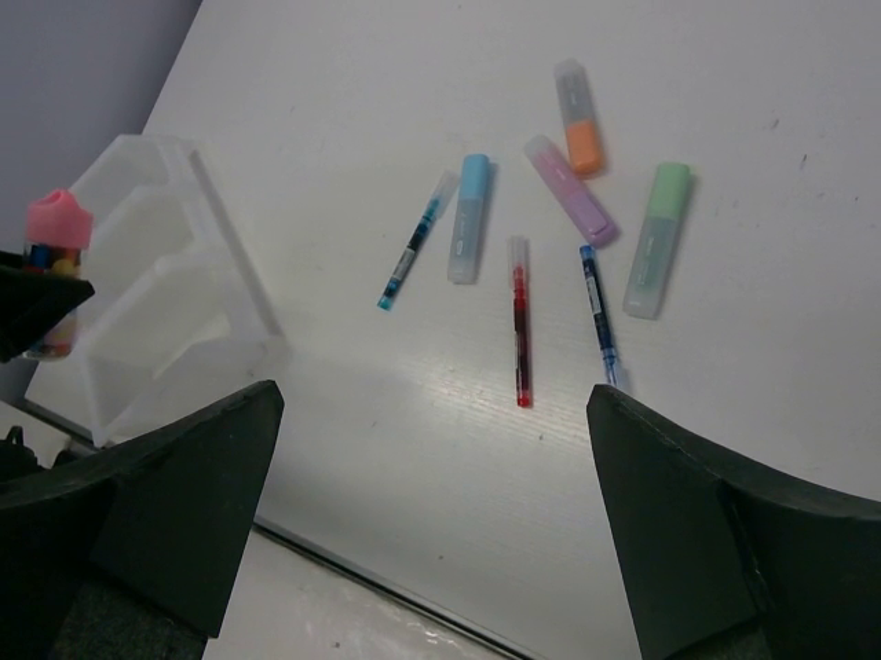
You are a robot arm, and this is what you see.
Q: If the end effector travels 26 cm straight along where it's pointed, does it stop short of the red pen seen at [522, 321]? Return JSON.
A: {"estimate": false}
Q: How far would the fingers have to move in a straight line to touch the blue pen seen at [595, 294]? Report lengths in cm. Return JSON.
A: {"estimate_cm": 27.5}
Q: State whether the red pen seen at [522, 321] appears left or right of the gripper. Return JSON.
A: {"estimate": "right"}
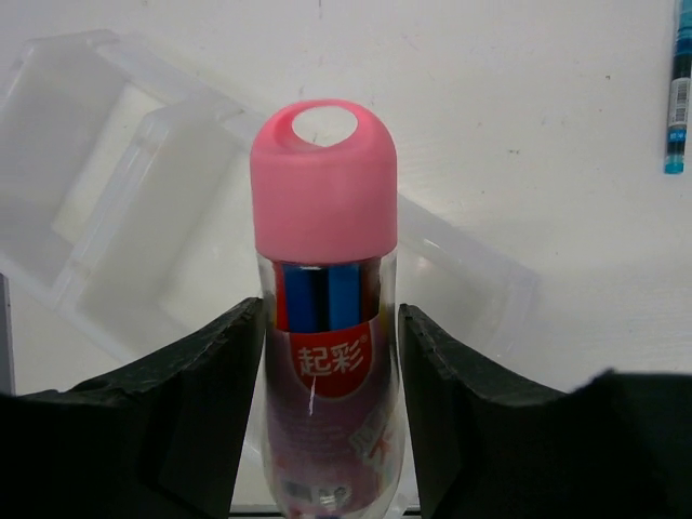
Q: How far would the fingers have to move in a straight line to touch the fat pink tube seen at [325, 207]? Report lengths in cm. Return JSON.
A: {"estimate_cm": 4.6}
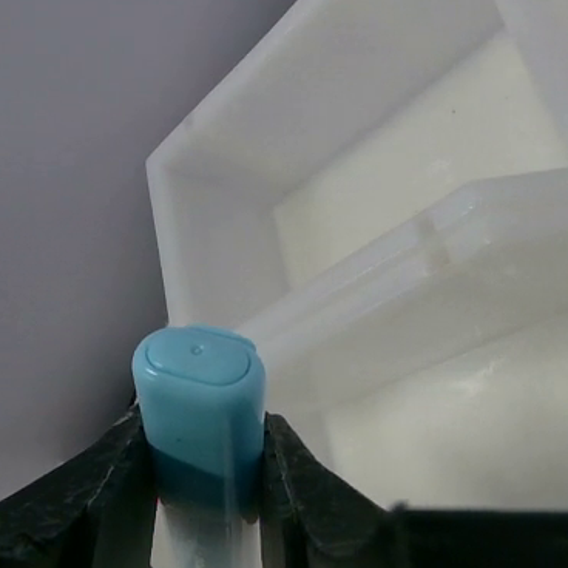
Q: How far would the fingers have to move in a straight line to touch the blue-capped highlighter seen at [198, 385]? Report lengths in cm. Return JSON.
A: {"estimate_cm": 4.2}
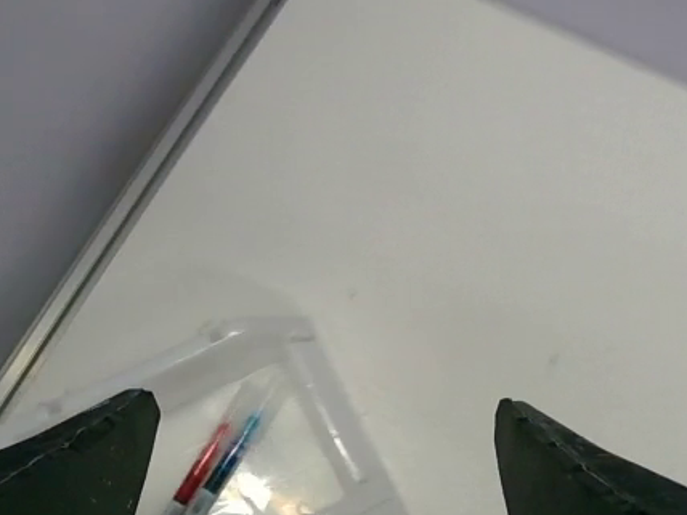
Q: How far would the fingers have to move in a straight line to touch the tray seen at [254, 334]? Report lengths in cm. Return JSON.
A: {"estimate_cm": 20.3}
